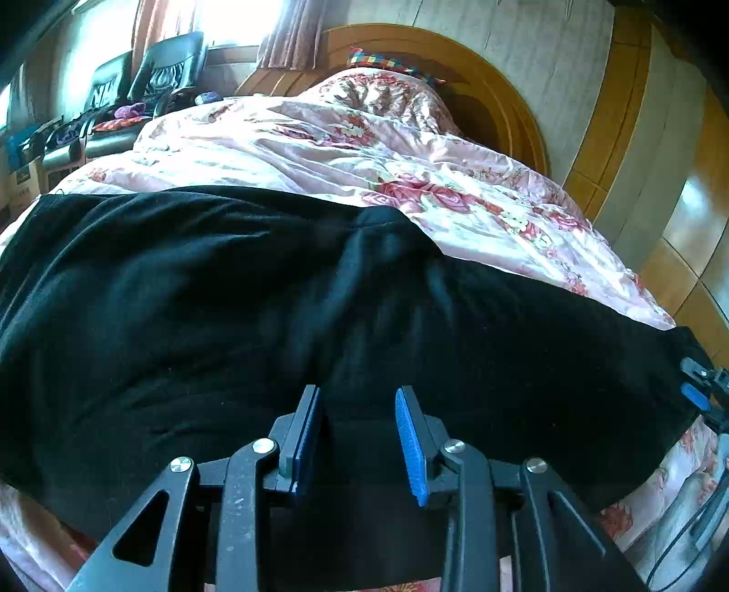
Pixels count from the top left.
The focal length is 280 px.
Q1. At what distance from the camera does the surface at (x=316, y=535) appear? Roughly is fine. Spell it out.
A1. Eight centimetres

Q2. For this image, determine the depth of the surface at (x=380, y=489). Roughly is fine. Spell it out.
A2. Ten centimetres

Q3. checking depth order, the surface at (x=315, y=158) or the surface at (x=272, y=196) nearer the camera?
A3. The surface at (x=272, y=196)

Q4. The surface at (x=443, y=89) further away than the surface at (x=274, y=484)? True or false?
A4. True

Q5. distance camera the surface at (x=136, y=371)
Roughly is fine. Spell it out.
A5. Nine centimetres

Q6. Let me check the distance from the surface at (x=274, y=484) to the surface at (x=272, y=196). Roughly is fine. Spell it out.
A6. Seventeen centimetres

